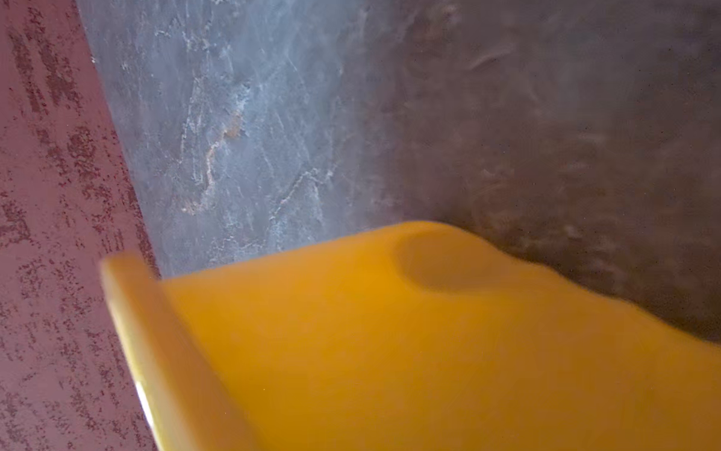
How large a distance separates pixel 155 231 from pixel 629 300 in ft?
1.617

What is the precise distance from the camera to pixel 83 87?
0.545 meters

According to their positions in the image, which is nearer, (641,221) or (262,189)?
(641,221)

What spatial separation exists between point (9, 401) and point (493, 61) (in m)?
0.659

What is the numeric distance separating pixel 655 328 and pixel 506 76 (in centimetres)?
5.1

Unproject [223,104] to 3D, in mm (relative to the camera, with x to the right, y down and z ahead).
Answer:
(-61, -53, 208)

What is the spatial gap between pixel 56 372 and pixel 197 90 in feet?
1.586

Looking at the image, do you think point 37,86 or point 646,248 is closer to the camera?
point 646,248

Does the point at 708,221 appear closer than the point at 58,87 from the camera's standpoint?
Yes

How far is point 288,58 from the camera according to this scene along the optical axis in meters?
0.147

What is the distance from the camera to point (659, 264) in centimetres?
5.9

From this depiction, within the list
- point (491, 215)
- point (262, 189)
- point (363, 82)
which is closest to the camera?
point (491, 215)

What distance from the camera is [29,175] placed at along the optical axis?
527 mm

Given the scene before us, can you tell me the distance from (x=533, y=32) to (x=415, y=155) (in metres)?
0.042

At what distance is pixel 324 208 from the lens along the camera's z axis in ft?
0.502

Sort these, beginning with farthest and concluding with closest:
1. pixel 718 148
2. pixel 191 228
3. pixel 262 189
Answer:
pixel 191 228 > pixel 262 189 > pixel 718 148

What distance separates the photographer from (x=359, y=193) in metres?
0.131

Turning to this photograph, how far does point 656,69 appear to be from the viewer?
0.178 feet

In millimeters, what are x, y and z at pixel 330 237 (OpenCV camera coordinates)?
(-10, 4, 155)

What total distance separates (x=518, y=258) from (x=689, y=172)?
1.45 inches

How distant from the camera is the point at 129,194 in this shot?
0.580 metres

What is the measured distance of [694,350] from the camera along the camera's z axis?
0.055m

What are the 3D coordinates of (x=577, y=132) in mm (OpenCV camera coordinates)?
(39, -15, 67)
